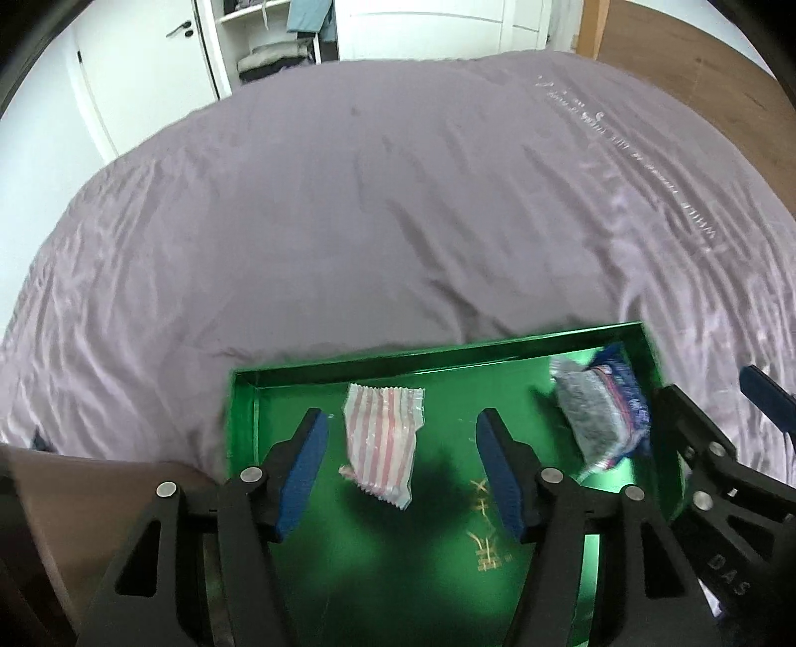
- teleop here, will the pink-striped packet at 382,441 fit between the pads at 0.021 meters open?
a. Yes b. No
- b
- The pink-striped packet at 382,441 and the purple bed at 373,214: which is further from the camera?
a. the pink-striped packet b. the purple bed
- b
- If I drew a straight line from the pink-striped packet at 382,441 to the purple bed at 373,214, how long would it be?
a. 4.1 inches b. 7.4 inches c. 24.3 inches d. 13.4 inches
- b
